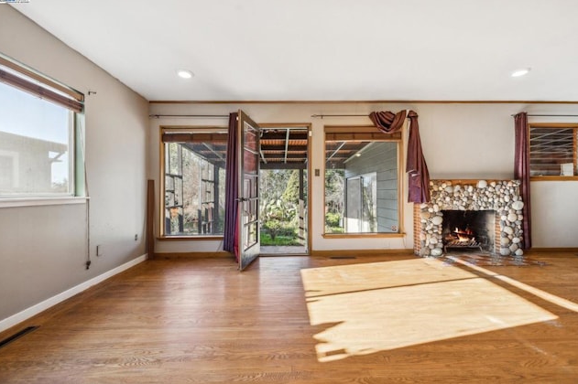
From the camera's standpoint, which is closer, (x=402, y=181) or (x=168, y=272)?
(x=168, y=272)

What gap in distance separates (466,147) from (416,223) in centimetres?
148

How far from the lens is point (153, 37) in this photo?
8.18 ft

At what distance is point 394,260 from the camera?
3.96 meters

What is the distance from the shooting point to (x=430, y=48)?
8.88 ft

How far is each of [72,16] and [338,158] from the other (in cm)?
365

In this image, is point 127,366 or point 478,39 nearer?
point 127,366

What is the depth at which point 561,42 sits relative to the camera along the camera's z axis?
263 centimetres

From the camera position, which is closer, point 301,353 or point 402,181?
point 301,353

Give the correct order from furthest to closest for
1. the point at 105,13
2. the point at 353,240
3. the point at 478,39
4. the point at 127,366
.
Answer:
the point at 353,240
the point at 478,39
the point at 105,13
the point at 127,366

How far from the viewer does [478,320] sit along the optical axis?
2.12 meters

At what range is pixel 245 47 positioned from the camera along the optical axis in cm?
269

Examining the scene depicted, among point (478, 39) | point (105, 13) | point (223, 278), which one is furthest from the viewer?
point (223, 278)

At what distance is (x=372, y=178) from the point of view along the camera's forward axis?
193 inches

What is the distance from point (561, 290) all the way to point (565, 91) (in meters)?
2.97

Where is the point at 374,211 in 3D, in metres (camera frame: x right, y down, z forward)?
(1.50, 0.35, 4.72)

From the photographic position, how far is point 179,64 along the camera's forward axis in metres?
3.03

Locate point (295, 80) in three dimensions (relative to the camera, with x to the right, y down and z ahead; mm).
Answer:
(82, -1444, 3454)

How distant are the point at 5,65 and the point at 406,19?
127 inches

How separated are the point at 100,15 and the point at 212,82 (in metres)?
1.45

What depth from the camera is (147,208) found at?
161 inches

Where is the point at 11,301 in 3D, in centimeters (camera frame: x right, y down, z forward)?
(-214, 85, 206)

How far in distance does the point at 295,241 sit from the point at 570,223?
17.4ft
